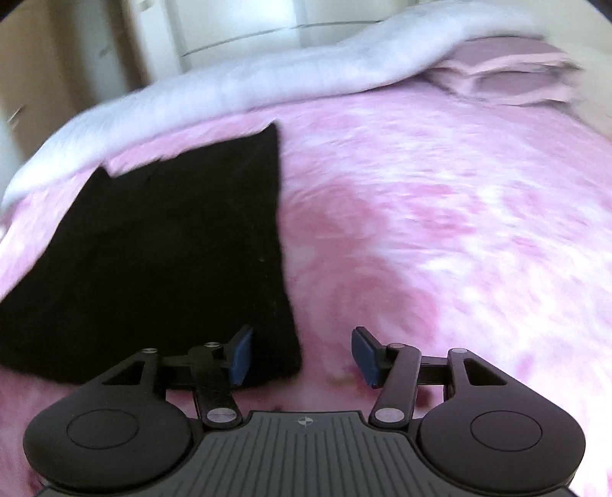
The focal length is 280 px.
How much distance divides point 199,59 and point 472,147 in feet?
6.763

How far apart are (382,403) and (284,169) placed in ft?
1.114

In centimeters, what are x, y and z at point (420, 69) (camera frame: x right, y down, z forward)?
(28.6, -49.0, 54.6)

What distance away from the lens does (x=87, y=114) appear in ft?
2.264

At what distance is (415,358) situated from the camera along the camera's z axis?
0.086m

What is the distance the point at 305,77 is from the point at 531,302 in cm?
63.4

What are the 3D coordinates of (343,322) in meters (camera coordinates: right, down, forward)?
(0.024, 0.036, 0.177)

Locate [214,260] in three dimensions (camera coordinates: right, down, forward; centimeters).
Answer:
(-6.9, -0.4, 20.7)

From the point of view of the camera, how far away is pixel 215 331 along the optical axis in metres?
0.163

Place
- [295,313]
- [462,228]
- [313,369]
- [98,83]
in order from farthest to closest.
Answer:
[98,83] → [462,228] → [295,313] → [313,369]

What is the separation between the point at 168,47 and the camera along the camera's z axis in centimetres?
141.5

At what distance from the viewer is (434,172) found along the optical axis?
0.995 ft

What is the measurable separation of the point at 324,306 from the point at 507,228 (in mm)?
187

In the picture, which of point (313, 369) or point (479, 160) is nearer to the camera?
point (313, 369)

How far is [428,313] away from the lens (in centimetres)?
17.1

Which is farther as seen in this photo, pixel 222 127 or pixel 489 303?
pixel 222 127

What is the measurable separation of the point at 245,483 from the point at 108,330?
0.191 meters

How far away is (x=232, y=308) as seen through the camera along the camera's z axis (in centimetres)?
17.5

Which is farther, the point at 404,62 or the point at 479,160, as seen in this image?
the point at 404,62

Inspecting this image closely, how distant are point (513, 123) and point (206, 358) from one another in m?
0.660

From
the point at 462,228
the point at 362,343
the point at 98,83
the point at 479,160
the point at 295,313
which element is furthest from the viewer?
the point at 98,83

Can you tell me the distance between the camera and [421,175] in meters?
0.302

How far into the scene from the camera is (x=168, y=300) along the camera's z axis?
185 millimetres
